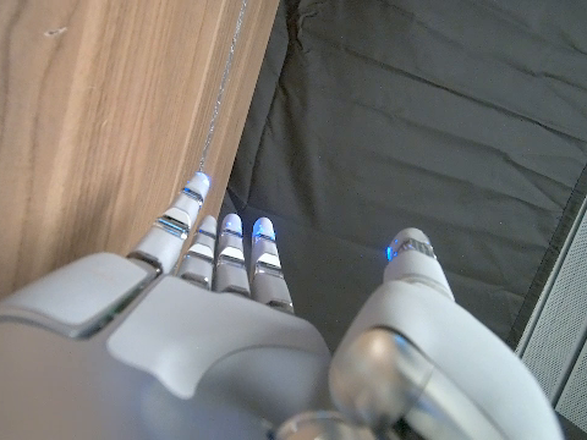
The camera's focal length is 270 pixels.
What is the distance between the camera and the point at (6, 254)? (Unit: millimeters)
112 mm
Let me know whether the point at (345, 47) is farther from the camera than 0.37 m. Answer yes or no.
Yes
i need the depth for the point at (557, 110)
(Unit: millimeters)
703 mm
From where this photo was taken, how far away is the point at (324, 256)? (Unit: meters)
0.679 m
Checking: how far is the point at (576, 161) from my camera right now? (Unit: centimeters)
71.9 cm
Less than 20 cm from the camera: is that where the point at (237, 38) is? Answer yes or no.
No
